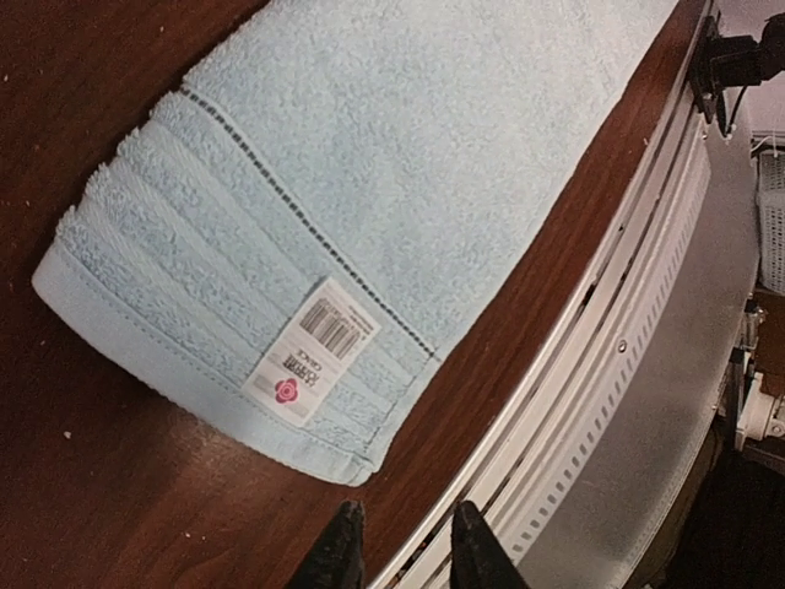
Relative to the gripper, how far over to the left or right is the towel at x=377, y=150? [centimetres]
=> It comes to 1.2 centimetres to the left.
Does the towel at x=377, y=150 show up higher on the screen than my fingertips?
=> Yes.
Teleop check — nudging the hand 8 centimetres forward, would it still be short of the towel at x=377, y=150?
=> yes
